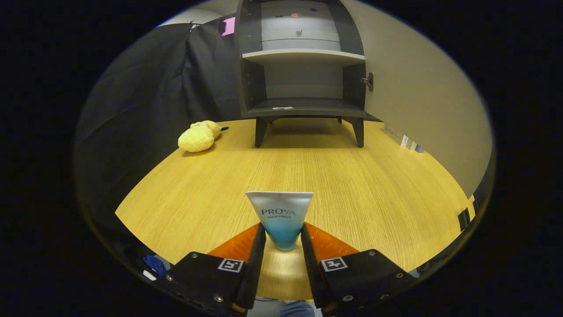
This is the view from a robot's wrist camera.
Give me the direct distance from the yellow plush at (198,137) to the dark cabinet at (303,66).
(1) 50 centimeters
(2) 89 centimeters
Answer: (1)
Let me know the depth of the yellow plush at (198,137).
(1) 26 centimeters
(2) 39 centimeters
Answer: (2)
How far does the spot at (187,248) sit from the wooden bench at (352,185)?
(1) 7 centimeters
(2) 14 centimeters
(3) 32 centimeters
Answer: (3)
What's the distance from my viewpoint to the spot at (187,248)?
(1) 14 centimeters
(2) 28 centimeters
Answer: (1)
How far from the spot at (203,170) is the spot at (394,150)?
(1) 90 centimeters
(2) 57 centimeters
Answer: (2)
How far does the spot at (203,170) lie from the point of view of this shot?
(1) 33 centimeters
(2) 12 centimeters
(3) 7 centimeters
(4) 20 centimeters
Answer: (1)
Let me know the depth of the dark cabinet at (303,66).
(1) 45 centimeters
(2) 65 centimeters
Answer: (1)
